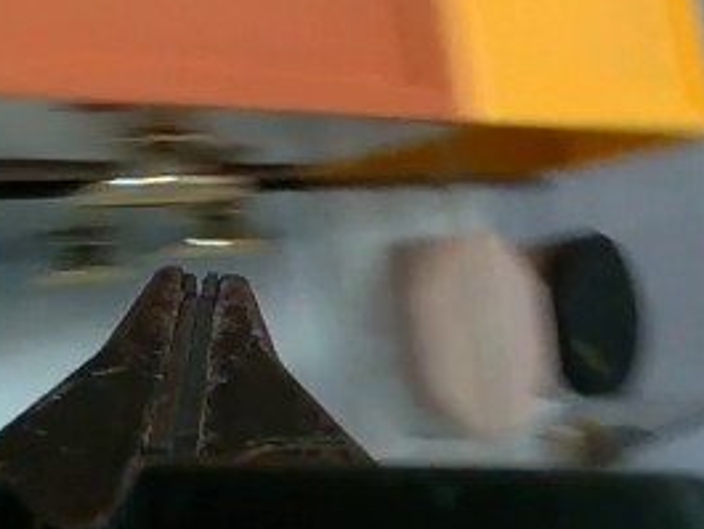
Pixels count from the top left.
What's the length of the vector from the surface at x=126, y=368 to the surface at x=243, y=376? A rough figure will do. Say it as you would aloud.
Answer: twelve millimetres
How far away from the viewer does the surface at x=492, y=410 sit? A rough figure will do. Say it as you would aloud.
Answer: three hundred thirty-three millimetres
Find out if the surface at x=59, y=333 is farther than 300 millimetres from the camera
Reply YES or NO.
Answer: YES
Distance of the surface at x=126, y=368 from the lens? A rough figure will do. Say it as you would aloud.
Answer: one hundred three millimetres
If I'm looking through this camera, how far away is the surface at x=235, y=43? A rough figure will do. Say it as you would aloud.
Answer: two hundred twenty-one millimetres
